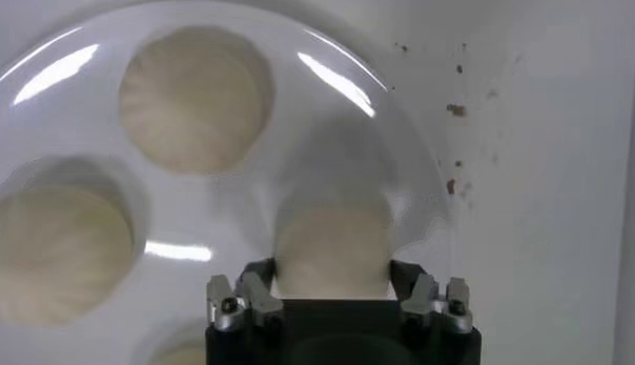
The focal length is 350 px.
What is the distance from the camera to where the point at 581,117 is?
0.264 m

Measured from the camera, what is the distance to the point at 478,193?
257 mm

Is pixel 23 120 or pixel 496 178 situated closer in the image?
pixel 23 120

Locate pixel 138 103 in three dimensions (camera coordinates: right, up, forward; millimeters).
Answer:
(-108, 47, 206)

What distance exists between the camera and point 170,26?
0.204 metres

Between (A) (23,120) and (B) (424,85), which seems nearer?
(A) (23,120)

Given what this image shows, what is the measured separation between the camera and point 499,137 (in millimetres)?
256

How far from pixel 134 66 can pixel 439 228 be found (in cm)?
22.4

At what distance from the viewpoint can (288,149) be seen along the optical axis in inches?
9.11

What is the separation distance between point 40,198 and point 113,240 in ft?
0.152

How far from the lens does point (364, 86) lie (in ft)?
0.733

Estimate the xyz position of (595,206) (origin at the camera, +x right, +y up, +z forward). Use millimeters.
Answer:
(219, -19, 270)

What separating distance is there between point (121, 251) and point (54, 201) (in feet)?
0.157

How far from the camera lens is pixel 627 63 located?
0.874 ft

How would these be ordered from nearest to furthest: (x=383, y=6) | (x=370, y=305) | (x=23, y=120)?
(x=370, y=305)
(x=23, y=120)
(x=383, y=6)

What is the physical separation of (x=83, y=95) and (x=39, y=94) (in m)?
0.022

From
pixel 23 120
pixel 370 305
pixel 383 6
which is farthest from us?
pixel 383 6

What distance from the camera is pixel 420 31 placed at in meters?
0.244

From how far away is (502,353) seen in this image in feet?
0.874

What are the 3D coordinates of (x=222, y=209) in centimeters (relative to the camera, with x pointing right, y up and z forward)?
(-6.4, -1.8, 23.0)

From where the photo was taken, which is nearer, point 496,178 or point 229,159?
point 229,159

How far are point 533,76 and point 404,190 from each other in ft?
0.439

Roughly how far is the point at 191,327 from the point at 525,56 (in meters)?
0.308
